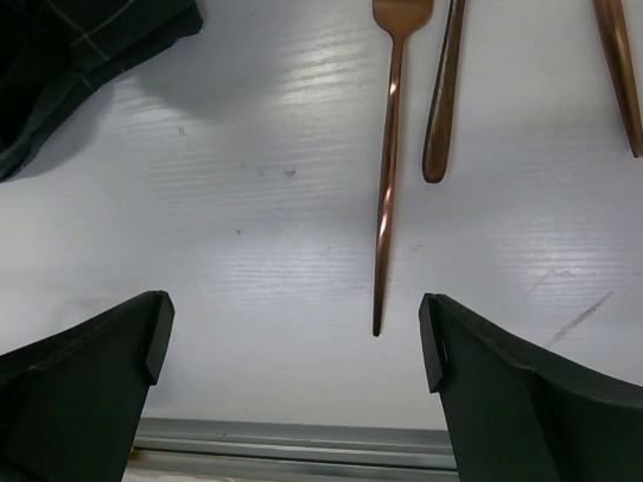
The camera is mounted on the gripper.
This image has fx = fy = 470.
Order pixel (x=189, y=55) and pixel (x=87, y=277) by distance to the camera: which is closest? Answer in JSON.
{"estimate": "pixel (x=189, y=55)"}
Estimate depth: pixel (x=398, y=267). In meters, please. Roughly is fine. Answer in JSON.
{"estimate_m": 0.25}
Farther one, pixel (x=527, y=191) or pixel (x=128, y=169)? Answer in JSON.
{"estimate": "pixel (x=128, y=169)"}
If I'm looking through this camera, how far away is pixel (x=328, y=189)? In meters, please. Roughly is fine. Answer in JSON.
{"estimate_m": 0.24}
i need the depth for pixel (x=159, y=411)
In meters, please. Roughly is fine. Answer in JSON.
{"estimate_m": 0.33}
